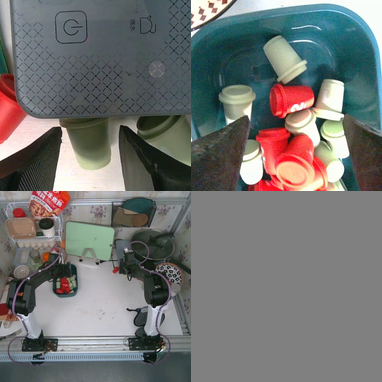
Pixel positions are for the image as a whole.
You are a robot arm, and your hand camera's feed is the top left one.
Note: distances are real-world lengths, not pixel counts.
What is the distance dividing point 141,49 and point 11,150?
0.125 metres

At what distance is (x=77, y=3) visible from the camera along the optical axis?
11.6 cm

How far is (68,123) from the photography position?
0.433 ft

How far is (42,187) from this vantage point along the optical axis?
97 millimetres

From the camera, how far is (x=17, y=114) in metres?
0.140

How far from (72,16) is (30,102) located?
0.051m

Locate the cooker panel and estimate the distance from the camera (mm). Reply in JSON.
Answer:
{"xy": [144, 43], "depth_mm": 118}

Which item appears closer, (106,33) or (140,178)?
(140,178)

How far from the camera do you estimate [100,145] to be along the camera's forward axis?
14.6cm

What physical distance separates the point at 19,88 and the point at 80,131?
0.045 metres

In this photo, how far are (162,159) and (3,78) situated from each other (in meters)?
0.109

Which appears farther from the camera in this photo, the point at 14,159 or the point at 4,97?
the point at 4,97

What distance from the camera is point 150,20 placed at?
11.7 centimetres

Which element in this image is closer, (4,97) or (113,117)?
(4,97)

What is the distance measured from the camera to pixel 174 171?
0.073 metres

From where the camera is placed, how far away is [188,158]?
0.147 m

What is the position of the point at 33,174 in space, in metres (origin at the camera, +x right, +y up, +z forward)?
(-0.024, -0.031, 0.084)

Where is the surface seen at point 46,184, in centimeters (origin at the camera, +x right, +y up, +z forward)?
(-2.4, -4.4, 10.6)
